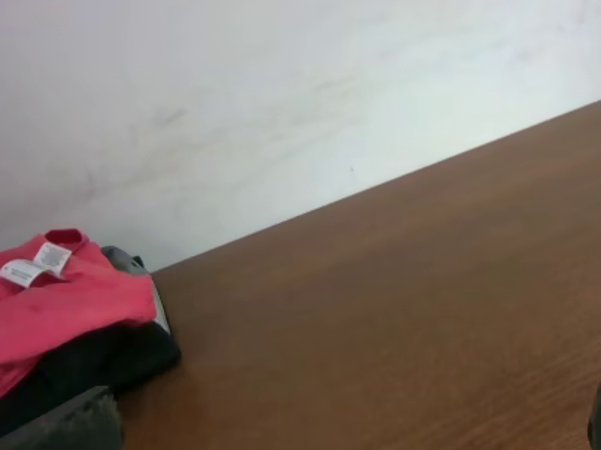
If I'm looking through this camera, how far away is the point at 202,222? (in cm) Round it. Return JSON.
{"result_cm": 63}
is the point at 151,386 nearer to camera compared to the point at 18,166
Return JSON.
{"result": true}
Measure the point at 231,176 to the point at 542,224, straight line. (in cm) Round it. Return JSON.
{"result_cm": 36}
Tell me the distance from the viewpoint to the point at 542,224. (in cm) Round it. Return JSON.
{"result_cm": 44}
